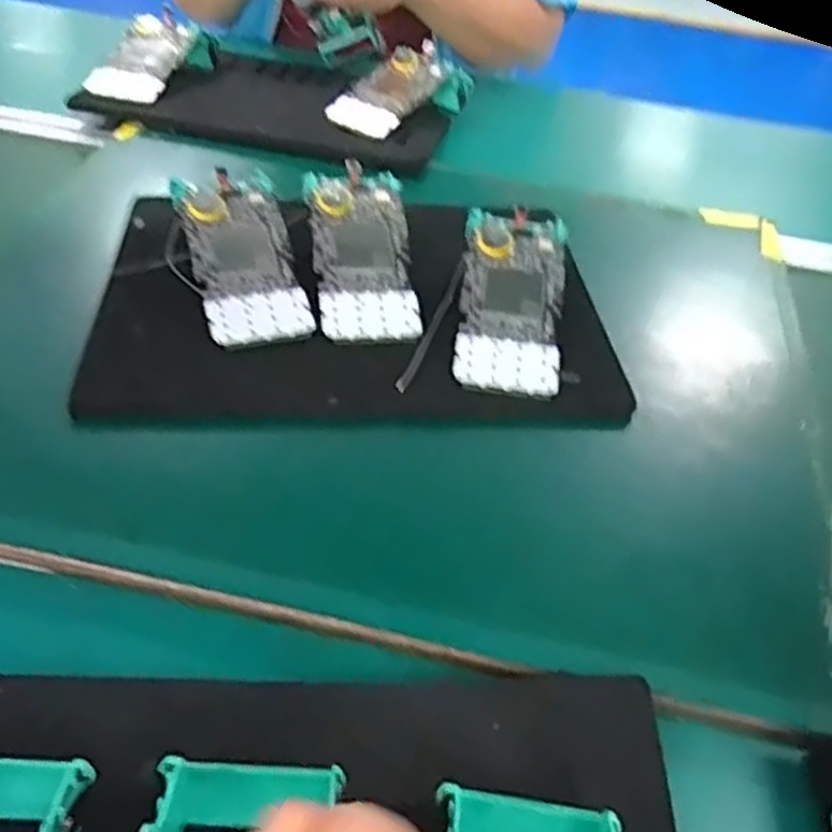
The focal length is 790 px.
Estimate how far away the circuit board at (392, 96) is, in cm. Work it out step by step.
Endpoints: (336, 125), (434, 42)
Real span ~ 12.9 cm
Apparent span = sqrt((434 - 336)**2 + (125 - 42)**2) = 128 px
Depth = focal length * real span / apparent span = 790 * 12.9 / 128 = 79.6 cm
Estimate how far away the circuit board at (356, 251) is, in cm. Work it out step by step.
Endpoints: (349, 159), (374, 342)
Real span ~ 12.9 cm
Apparent span = sqrt((374 - 349)**2 + (342 - 159)**2) = 185 px
Depth = focal length * real span / apparent span = 790 * 12.9 / 185 = 55.1 cm
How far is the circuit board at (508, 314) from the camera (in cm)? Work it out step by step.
Endpoints: (523, 212), (505, 393)
Real span ~ 12.2 cm
Apparent span = sqrt((523 - 505)**2 + (393 - 212)**2) = 182 px
Depth = focal length * real span / apparent span = 790 * 12.2 / 182 = 53.0 cm
